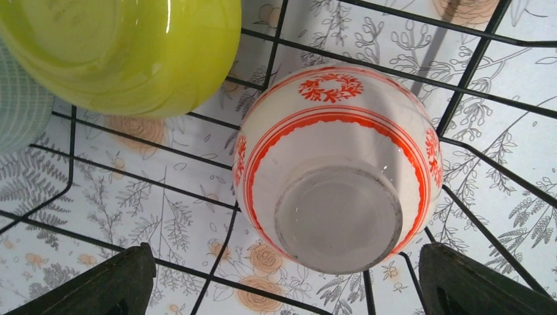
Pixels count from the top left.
### Which side edge of the frame is the teal-striped bowl at (x=25, y=98) closest to: right or left?
Left

### If the camera wanted to lean toward the yellow-green bowl at (x=132, y=57), which way would it lean, left or right?
Left

### Which side should I shove the yellow-green bowl at (x=132, y=57) from, left or right, so it slides out of the frame across the more distant side edge?
Left

